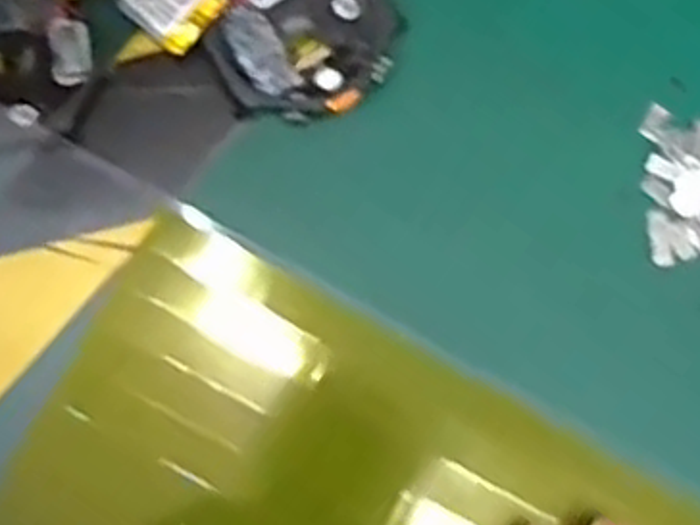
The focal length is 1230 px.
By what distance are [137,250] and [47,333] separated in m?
0.033

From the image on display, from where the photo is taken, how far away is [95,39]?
34.6cm

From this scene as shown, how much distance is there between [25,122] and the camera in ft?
1.127

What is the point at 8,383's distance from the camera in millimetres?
337

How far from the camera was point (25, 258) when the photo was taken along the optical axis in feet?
1.122

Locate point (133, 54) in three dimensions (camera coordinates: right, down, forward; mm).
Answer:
(-62, -59, 350)

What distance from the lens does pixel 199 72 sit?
1.139 ft

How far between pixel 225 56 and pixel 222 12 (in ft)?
0.042

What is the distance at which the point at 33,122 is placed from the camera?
0.344m

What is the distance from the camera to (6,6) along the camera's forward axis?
0.344 metres

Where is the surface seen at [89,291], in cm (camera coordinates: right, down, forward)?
(-7.2, 0.8, 34.1)

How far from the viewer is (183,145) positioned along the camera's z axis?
0.348 meters

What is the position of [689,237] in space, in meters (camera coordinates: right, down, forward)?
(0.095, -0.007, 0.347)

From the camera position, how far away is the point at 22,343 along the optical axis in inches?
13.29

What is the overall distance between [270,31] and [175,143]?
0.041 metres
